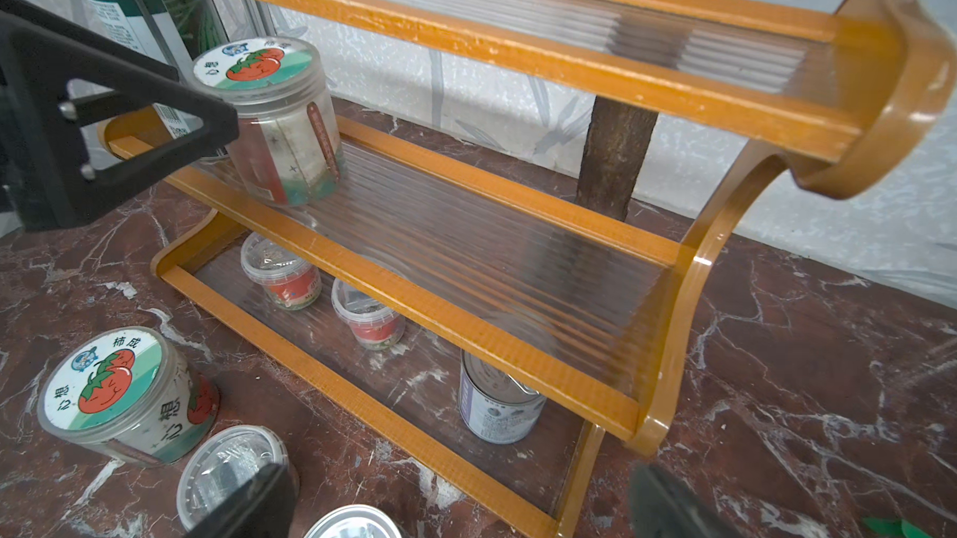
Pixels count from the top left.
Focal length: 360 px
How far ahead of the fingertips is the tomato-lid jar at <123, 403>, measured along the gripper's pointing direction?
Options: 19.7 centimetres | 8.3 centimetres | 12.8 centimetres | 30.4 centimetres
12.8 centimetres
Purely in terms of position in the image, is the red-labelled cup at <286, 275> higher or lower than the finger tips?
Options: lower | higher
higher
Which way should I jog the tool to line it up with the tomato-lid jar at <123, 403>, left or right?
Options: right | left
left
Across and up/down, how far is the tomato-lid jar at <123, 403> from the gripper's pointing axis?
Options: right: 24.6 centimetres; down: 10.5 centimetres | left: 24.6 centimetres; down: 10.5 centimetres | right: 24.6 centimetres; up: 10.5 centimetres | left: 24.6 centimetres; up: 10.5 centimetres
left: 24.6 centimetres; down: 10.5 centimetres
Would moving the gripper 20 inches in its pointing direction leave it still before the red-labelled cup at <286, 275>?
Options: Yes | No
No
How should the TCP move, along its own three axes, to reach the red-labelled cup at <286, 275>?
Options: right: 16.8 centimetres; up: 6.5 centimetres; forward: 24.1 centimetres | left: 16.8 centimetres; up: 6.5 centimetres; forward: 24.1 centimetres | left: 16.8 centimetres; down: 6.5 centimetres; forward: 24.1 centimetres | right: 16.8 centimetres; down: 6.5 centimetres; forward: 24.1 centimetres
left: 16.8 centimetres; down: 6.5 centimetres; forward: 24.1 centimetres
